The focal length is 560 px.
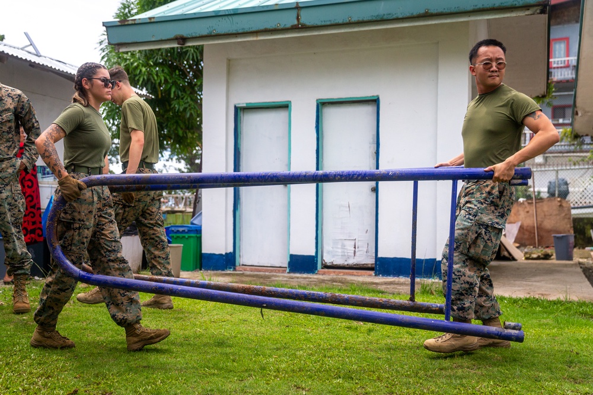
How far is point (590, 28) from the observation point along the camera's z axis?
19.0ft

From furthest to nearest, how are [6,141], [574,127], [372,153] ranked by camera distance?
[574,127]
[372,153]
[6,141]

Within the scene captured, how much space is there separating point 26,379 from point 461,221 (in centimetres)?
245

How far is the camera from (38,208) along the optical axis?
6344 millimetres

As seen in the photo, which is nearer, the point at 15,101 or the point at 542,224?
the point at 15,101

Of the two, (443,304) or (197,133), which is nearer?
(443,304)

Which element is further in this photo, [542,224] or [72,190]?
[542,224]

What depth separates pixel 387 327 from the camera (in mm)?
4105

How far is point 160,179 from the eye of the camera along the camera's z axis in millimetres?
2867

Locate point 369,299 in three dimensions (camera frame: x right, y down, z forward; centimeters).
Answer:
(38, 53, 292)

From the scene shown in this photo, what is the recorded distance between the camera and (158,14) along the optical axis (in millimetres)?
7328

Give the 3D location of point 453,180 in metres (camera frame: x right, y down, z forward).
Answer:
(0.74, -0.08, 2.62)

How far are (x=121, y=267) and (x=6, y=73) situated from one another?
5.88 m

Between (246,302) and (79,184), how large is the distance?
1140 millimetres

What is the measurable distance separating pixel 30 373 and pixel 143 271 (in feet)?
13.4

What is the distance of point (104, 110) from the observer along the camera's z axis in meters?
12.1

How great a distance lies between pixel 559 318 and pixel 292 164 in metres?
3.85

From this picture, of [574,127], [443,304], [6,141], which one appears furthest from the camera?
[574,127]

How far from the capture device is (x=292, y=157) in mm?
7316

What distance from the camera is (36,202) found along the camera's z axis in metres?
6.36

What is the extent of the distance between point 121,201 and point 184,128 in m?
8.32

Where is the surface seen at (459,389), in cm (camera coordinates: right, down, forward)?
(79, 94, 271)

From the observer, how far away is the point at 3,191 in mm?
4305
